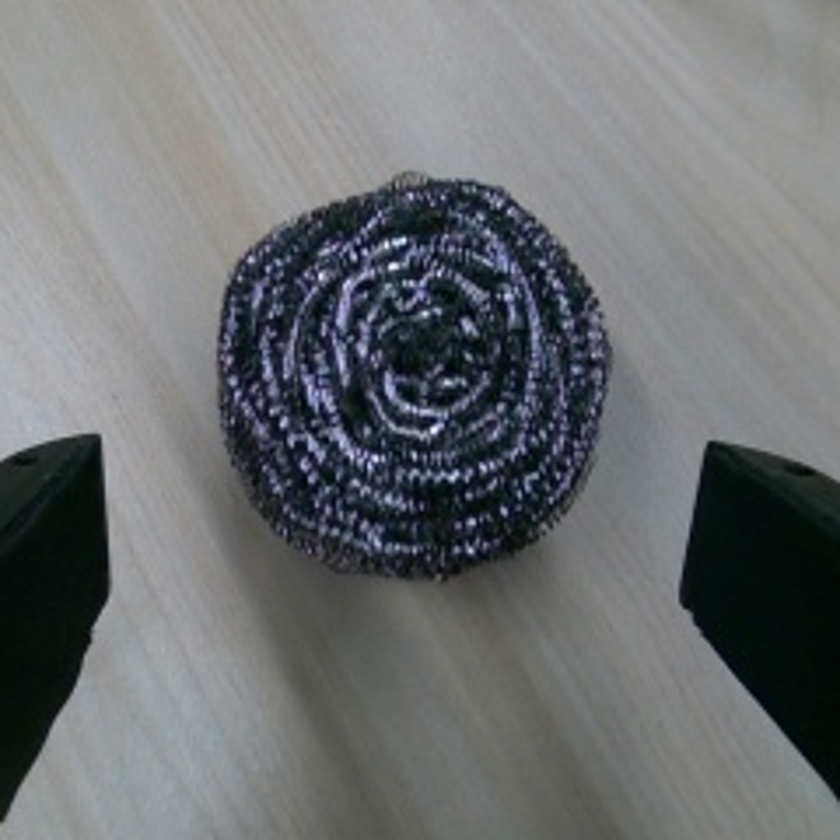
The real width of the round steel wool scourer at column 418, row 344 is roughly 2.2 inches.
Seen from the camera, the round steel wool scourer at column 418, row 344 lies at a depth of 4.0 inches.
